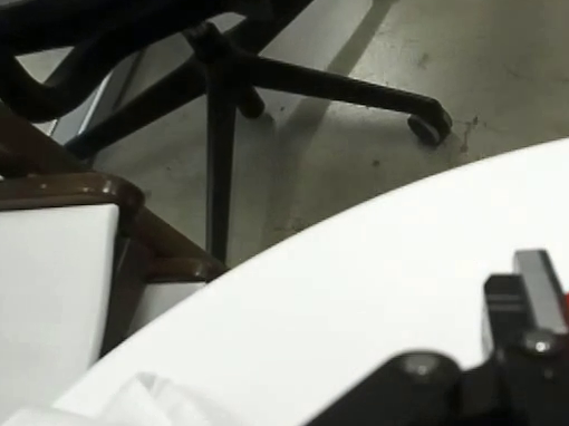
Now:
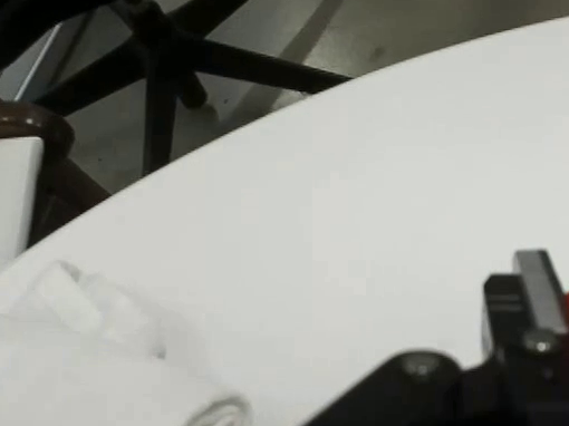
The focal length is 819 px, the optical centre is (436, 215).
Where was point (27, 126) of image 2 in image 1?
[104, 195]
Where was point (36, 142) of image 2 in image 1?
[112, 209]
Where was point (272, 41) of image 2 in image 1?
[323, 51]
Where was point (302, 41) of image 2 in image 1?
[352, 49]
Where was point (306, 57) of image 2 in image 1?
[355, 64]
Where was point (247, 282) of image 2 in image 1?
[288, 382]
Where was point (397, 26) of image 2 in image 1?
[443, 31]
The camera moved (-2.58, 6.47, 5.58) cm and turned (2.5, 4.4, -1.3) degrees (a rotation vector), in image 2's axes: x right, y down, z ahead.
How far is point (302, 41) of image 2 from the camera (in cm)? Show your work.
Same point in image 1: (352, 49)
Lens distortion: small
With the camera's turn undone = (352, 49) rotated by (-2.5, -4.4, 1.3) degrees = (292, 82)
Shift in y = 82 − 41 = 41 px
Pixels from centre = 82 − 215 = -133 px
Depth = (focal length × move down − pixels from centre × move ahead) ÷ shift = (819 × 6.47 − (-133) × 5.58) ÷ 41 = (5298.93 − (-742.14)) ÷ 41 = 6041.07 ÷ 41 = 147.3 cm
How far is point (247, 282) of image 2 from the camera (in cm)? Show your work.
Same point in image 1: (288, 382)
Lens distortion: small
With the camera's turn undone = (288, 382) rotated by (-2.5, -4.4, 1.3) degrees = (216, 419)
Shift in y = 419 − 282 = 137 px
Pixels from centre = 419 − 215 = 204 px
Depth = (focal length × move down − pixels from centre × move ahead) ÷ shift = (819 × 6.47 − 204 × 5.58) ÷ 137 = (5298.93 − 1138.32) ÷ 137 = 4160.61 ÷ 137 = 30.4 cm
